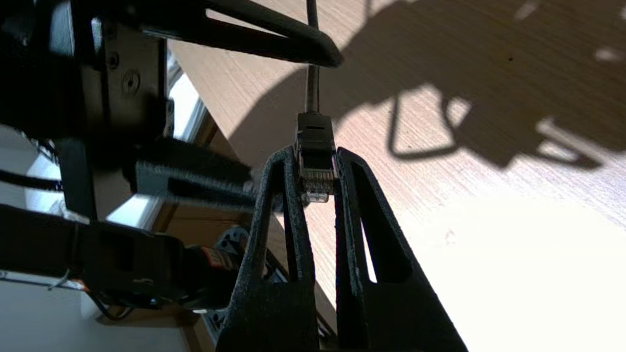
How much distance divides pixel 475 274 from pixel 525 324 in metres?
0.040

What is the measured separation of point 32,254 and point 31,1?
30.3 cm

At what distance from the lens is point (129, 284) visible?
1.311 ft

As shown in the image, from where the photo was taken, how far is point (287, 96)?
43.6cm

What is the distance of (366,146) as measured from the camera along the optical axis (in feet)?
1.153

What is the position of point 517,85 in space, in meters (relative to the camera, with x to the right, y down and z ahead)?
(0.135, -0.061, 0.276)

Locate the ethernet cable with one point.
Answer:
(315, 166)

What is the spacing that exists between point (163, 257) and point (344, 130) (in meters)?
0.248

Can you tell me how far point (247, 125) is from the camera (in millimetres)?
483

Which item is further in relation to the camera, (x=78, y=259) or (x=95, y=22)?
(x=78, y=259)

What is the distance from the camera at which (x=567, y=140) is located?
249 mm

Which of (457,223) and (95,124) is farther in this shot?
(457,223)

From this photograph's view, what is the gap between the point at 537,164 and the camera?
0.844ft

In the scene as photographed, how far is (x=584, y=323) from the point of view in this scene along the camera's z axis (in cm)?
22.9

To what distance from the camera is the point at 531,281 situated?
24.9cm

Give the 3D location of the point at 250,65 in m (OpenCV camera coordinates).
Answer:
(-0.079, -0.138, 0.493)

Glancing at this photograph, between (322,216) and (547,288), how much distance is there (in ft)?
0.609

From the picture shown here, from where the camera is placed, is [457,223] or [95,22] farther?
[457,223]
